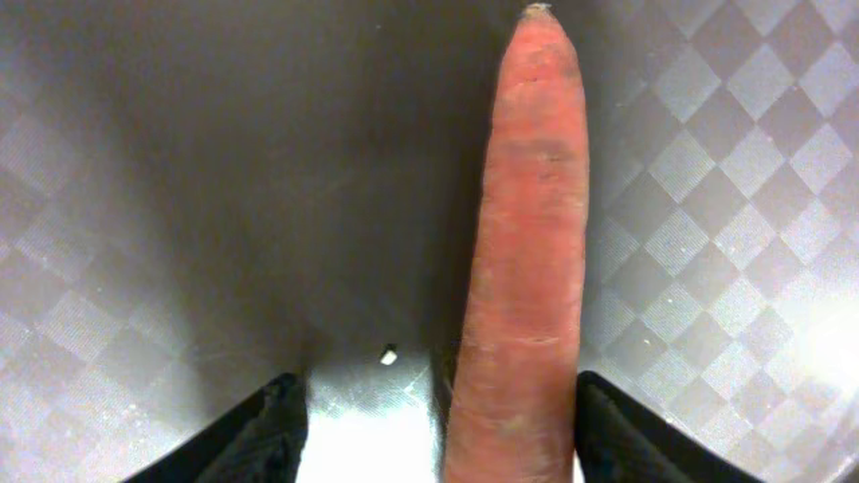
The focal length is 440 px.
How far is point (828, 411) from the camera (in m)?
0.117
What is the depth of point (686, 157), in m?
0.099
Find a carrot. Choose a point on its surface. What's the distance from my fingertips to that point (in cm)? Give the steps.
Where the fingertips would meet: at (429, 397), depth ≈ 9.5 cm
Carrot: at (514, 384), depth ≈ 8.0 cm
Ahead = object depth - fingertip depth = 8.0 - 9.5 = -1.5 cm
Right of the fingertips ≈ 1.6 cm
Down from the fingertips ≈ -0.8 cm
Total distance = sqrt(ahead^2 + right^2 + down^2) = sqrt((-1.5)^2 + 1.6^2 + (-0.8)^2) = 2.3 cm
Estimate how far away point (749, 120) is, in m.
0.099
